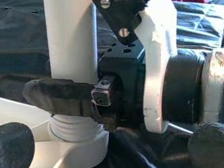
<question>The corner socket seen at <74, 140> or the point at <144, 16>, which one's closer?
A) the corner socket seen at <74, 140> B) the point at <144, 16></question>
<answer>B)</answer>
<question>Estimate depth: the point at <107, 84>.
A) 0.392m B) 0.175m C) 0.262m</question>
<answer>B)</answer>
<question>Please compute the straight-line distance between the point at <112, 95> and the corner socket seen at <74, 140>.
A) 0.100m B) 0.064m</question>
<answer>B)</answer>
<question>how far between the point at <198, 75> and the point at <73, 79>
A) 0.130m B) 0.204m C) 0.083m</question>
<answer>C)</answer>
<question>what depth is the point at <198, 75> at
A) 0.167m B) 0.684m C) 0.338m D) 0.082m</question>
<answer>A)</answer>
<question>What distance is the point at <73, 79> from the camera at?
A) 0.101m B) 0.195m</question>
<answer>B)</answer>
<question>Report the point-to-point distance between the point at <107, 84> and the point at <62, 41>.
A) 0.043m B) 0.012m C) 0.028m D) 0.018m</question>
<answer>A)</answer>
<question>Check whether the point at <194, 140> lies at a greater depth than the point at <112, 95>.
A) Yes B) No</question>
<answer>B)</answer>
